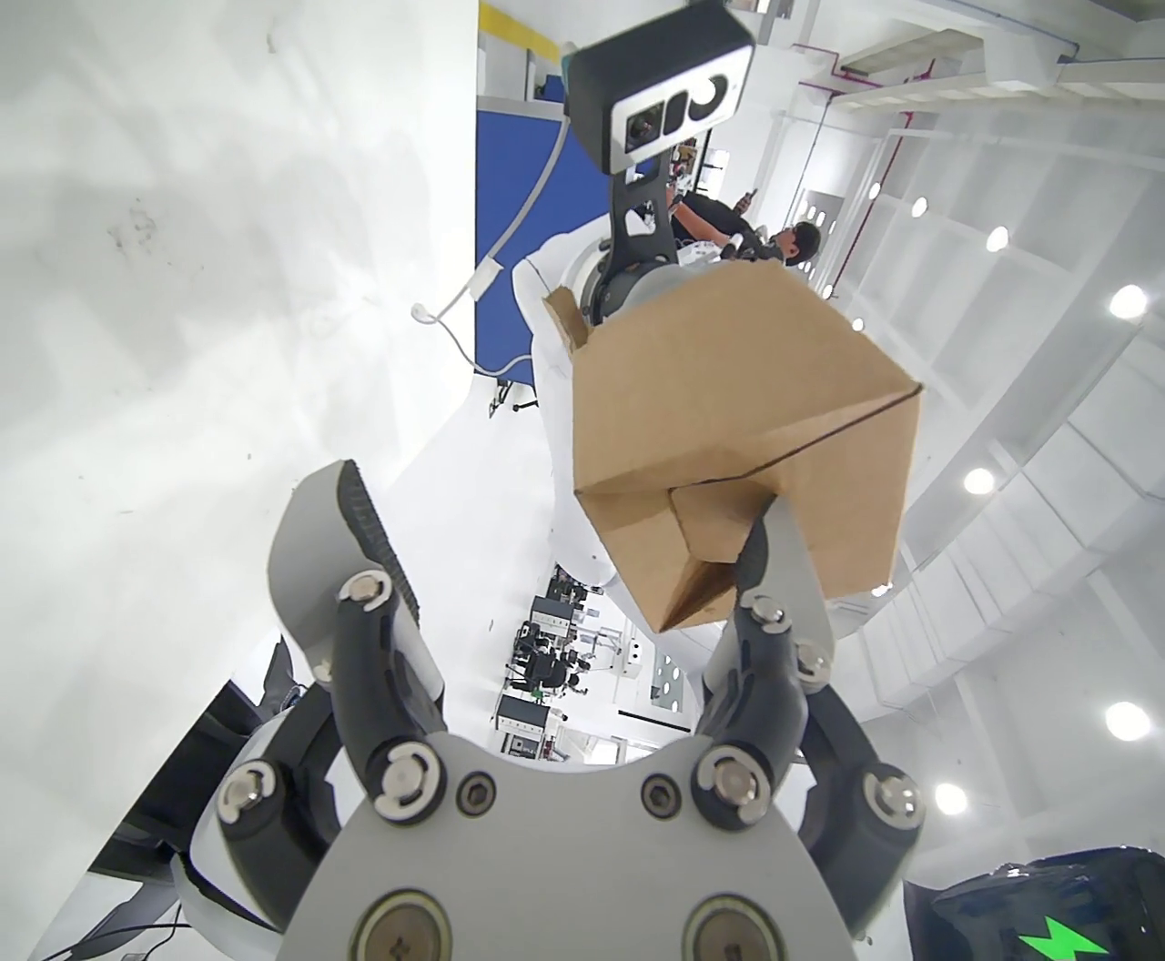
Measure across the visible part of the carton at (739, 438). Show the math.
True size: about 8.3 cm
Edge pixels: (573, 470), (920, 404)
Apparent size = sqrt((920 - 573)^2 + (470 - 404)^2) = 353 px
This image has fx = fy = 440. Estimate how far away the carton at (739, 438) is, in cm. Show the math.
Depth = focal length * true size / apparent size = 440 * 8.3 / 353 = 10.3 cm
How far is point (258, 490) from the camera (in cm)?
29.9
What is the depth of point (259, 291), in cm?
25.9
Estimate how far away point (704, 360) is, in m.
0.127
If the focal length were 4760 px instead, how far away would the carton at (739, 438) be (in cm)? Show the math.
Depth = focal length * true size / apparent size = 4760 * 8.3 / 353 = 111.9 cm
